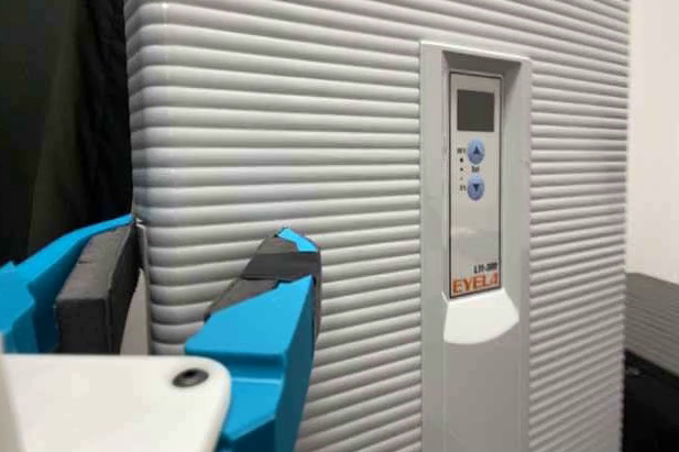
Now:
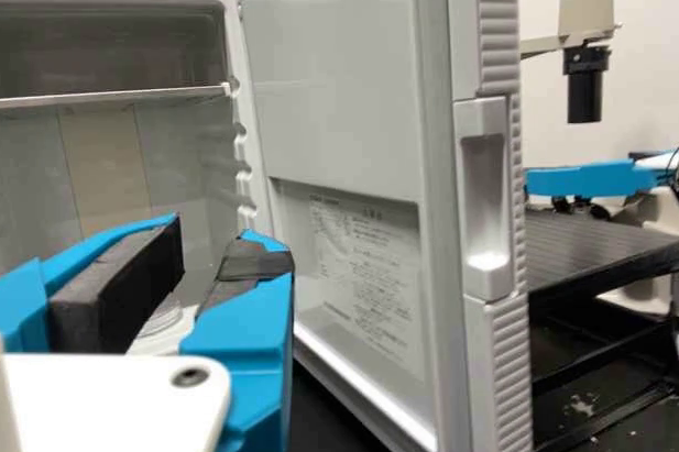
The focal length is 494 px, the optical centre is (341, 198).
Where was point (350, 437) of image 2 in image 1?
out of view
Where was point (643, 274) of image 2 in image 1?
out of view
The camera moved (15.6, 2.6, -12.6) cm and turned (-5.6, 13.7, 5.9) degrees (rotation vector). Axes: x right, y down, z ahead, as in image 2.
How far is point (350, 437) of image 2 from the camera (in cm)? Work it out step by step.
Match in image 1: out of view, so can't triangulate
Depth ≈ 42.6 cm
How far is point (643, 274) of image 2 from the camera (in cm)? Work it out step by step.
Match in image 1: out of view, so can't triangulate
Depth ≈ 40.1 cm
